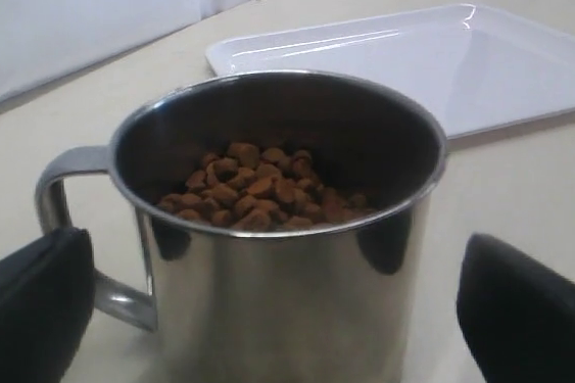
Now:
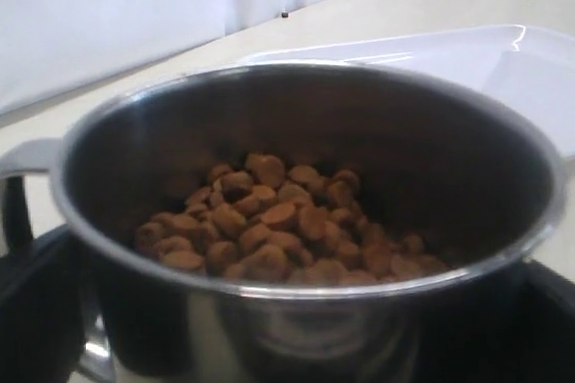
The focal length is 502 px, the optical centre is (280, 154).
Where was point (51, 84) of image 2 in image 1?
[41, 73]
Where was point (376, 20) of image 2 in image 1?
[345, 1]
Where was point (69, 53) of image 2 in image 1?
[57, 45]
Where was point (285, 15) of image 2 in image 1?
out of view
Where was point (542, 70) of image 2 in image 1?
[487, 48]
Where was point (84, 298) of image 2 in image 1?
on the gripper
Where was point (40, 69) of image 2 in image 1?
[31, 61]
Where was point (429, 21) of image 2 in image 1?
[394, 1]
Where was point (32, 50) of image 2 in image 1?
[22, 44]
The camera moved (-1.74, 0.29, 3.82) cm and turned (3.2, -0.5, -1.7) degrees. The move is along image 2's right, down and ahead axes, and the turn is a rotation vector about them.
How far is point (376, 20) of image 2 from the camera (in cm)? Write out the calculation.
Match in image 1: (345, 1)
Lens distortion: small
Corrected for the turn = (345, 1) rotated by (-3.2, 0.5, 1.7) degrees = (352, 33)
Disparity in x = 352 - 376 = -24 px
Pixels from centre = 352 - 280 = 72 px
Depth = (focal length * move right - pixels from centre * move ahead) / disparity = (502 * (-1.74) - 72 * 3.82) / (-24) = (-873.48 - 275.04) / (-24) = -1148.52 / (-24) = 47.9 cm
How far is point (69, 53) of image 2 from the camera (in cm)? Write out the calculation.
Match in image 1: (57, 45)
Lens distortion: small
Corrected for the turn = (57, 45) rotated by (-3.2, 0.5, 1.7) degrees = (67, 68)
Disparity in y = 68 - 53 = 15 px
Pixels from centre = 68 - 154 = -86 px
Depth = (focal length * move down - pixels from centre * move ahead) / disparity = (502 * 0.29 - (-86) * 3.82) / 15 = (145.58 - (-328.52)) / 15 = 474.1 / 15 = 31.6 cm
